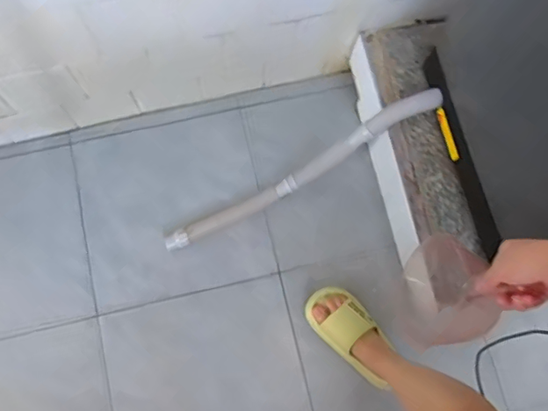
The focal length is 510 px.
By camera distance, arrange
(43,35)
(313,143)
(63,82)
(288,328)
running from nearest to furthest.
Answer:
(43,35), (63,82), (288,328), (313,143)

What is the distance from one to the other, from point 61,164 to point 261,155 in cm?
45.9

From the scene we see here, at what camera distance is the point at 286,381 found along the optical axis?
109.3 cm

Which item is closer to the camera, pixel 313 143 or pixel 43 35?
pixel 43 35

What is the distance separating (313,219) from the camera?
113.3cm

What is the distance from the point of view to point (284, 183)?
1126mm

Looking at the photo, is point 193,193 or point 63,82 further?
point 193,193

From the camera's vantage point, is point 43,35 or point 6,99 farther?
point 6,99

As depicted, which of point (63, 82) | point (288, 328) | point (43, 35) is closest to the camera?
point (43, 35)

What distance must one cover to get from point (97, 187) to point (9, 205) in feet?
0.664

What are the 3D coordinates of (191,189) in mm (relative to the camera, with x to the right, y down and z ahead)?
(-187, -37, 1149)

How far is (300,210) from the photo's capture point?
1.135 m

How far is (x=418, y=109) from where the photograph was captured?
102.0cm

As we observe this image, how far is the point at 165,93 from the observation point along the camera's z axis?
45.09 inches

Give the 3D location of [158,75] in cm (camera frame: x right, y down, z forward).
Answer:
(-24.5, -27.7, 108.2)

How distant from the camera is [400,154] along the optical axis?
1.039 meters

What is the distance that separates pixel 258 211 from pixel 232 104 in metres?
0.268

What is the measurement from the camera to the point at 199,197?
45.29 inches

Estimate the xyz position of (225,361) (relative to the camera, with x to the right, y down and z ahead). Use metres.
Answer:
(-0.104, 0.332, 1.085)

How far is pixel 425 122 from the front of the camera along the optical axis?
1.037 m

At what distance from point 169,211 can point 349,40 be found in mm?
556

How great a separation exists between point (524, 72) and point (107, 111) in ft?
3.060

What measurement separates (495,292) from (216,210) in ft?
2.304
